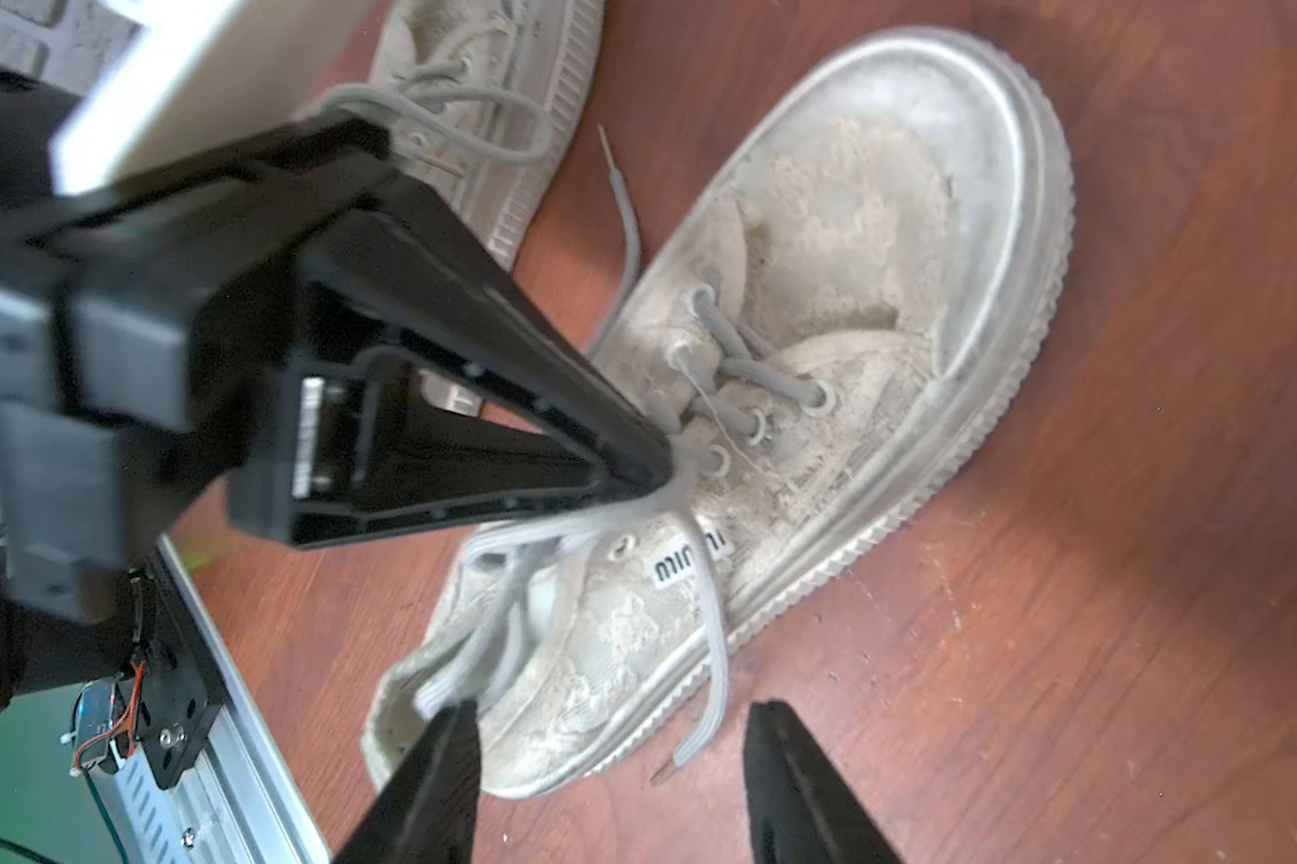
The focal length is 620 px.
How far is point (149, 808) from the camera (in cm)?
36.5
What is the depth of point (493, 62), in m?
0.232
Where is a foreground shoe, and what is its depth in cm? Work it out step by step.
Position in the image: (827, 334)
Edge pixels: (498, 794), (1021, 70)
Apparent size = √((1021 − 498)² + (794 − 70)²) = 893 px
Actual size ≈ 21.5 cm
Depth = focal length × actual size ÷ apparent size = 620 × 21.5 ÷ 893 = 14.9 cm
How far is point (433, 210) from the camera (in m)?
0.128
